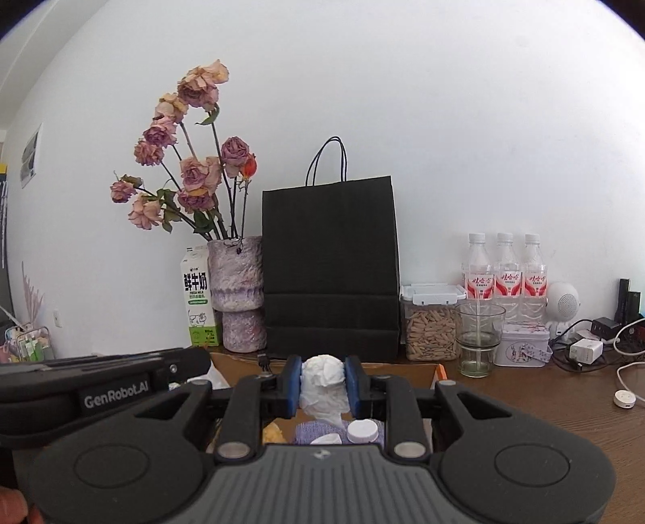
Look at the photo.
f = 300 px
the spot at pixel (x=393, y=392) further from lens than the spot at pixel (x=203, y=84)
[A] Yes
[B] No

[B] No

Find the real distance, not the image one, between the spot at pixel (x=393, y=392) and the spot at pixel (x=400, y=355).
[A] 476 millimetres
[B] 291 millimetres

[A] 476 millimetres

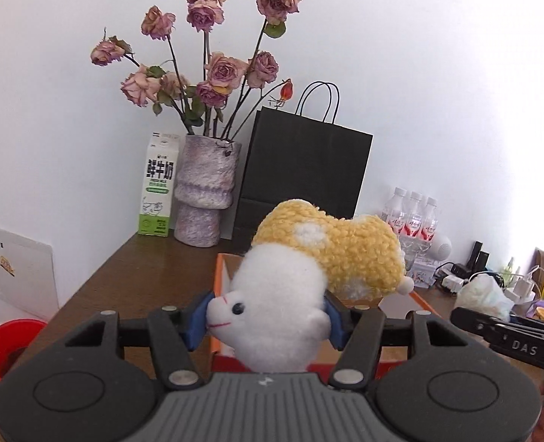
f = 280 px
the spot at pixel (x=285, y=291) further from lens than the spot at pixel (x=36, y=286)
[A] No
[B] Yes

[A] No

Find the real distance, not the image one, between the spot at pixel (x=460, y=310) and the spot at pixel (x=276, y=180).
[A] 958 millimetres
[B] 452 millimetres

[B] 452 millimetres

